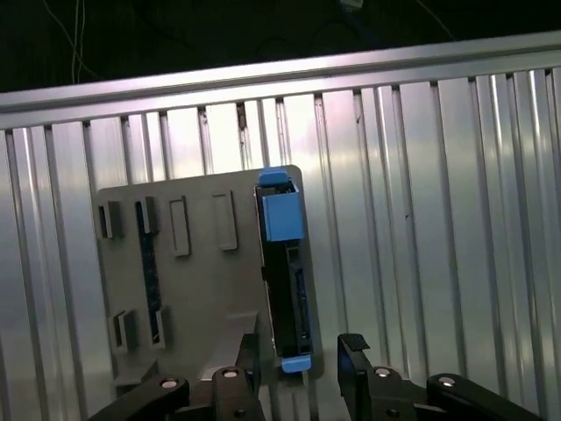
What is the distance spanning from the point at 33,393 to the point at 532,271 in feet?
1.758

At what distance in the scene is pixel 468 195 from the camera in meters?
0.357

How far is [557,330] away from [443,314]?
121mm

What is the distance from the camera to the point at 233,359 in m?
0.125

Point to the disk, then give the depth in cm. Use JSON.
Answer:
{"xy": [286, 272], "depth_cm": 20.0}

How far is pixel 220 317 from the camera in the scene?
0.348m

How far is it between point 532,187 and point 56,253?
0.498 m

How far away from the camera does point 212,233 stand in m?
0.345

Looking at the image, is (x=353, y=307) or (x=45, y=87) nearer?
(x=353, y=307)

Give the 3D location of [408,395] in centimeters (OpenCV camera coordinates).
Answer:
(3.8, 5.3, 10.1)

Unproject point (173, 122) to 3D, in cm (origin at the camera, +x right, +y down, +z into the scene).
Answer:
(-10.8, -9.4, 35.5)

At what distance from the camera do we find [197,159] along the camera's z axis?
35.5cm

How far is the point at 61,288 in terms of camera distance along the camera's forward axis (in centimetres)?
35.7

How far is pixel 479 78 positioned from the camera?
35.4 cm

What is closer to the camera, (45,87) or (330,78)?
(330,78)

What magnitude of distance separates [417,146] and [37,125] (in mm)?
393

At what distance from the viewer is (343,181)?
0.357 metres
